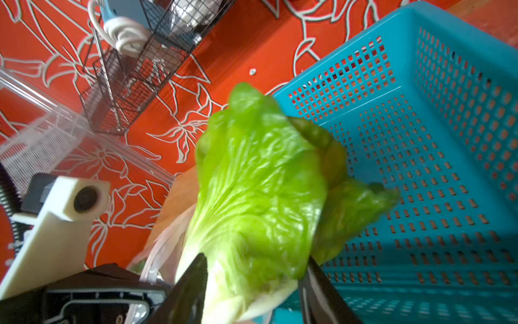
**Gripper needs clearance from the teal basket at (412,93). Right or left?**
Left

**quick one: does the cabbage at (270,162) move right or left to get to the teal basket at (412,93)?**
Right

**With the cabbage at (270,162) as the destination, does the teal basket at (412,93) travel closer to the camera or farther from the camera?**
Closer

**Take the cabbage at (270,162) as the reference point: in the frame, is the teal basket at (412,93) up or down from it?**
Up

